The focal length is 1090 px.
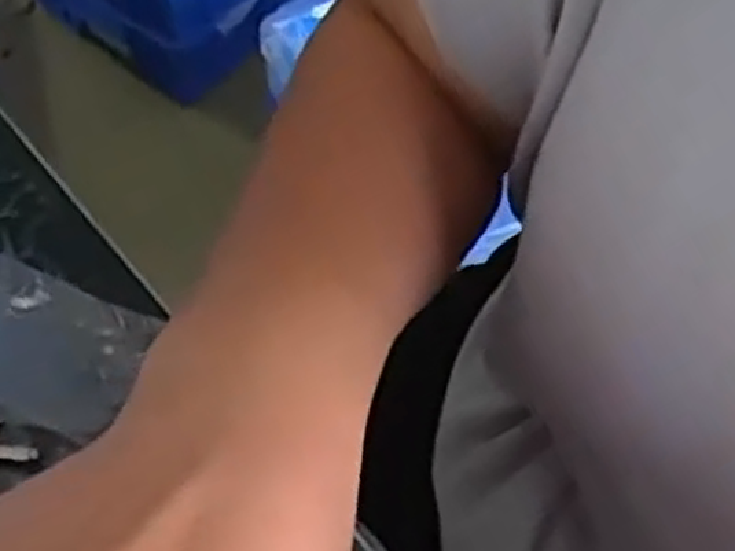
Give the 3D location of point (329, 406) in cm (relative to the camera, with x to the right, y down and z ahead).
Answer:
(-1.0, 3.2, 26.8)

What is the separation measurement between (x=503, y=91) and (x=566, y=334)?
0.081 meters

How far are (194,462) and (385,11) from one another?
199mm

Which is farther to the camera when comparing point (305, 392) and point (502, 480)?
point (502, 480)

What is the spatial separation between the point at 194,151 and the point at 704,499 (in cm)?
113.4

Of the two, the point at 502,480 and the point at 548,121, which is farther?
the point at 502,480

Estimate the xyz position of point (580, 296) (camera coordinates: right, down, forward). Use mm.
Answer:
(61, 6, 322)

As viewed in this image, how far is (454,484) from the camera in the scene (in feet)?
1.500

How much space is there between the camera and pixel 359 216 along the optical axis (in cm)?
32.7

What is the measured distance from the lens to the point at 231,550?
231mm

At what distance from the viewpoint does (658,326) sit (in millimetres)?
277

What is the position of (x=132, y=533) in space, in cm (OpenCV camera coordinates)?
(-5.0, 5.4, 23.0)

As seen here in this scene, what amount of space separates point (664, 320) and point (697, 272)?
0.024 m

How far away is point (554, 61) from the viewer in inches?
12.48

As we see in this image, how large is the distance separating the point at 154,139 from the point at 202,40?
14.6 cm

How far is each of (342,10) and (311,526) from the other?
222mm

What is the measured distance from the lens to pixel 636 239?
0.894ft

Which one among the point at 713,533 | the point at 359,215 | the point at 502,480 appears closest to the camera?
the point at 713,533

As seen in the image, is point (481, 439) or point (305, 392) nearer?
point (305, 392)

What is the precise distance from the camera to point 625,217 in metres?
0.275

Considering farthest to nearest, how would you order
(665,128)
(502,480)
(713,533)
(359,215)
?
(502,480), (359,215), (713,533), (665,128)

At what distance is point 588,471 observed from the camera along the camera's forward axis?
378mm

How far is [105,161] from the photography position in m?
1.318
